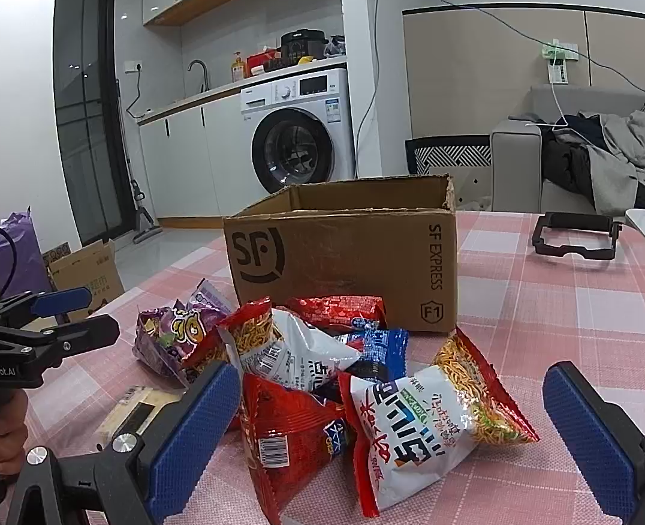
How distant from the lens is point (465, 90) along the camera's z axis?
181.2 cm

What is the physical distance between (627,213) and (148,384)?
103.4cm

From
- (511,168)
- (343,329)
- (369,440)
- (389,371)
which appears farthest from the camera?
(511,168)

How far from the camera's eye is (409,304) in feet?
0.866

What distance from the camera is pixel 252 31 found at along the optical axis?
2.340 meters

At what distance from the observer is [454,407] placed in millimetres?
152

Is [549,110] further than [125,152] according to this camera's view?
No

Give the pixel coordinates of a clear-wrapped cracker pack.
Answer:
(135, 412)

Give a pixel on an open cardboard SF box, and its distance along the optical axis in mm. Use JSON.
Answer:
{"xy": [351, 256], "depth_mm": 267}

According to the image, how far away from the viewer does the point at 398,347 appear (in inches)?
9.40

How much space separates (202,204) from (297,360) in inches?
97.84

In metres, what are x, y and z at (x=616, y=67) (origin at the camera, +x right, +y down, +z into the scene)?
(1.526, -1.091, 1.301)

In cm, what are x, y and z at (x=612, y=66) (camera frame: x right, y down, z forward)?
(150.7, -109.7, 131.1)

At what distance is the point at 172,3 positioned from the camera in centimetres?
210.6

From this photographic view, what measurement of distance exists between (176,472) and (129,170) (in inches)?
119.57

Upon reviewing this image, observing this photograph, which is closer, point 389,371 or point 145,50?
point 389,371

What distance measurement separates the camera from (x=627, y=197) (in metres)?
0.918

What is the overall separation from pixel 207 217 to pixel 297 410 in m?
2.510

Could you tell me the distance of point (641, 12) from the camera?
3.544ft
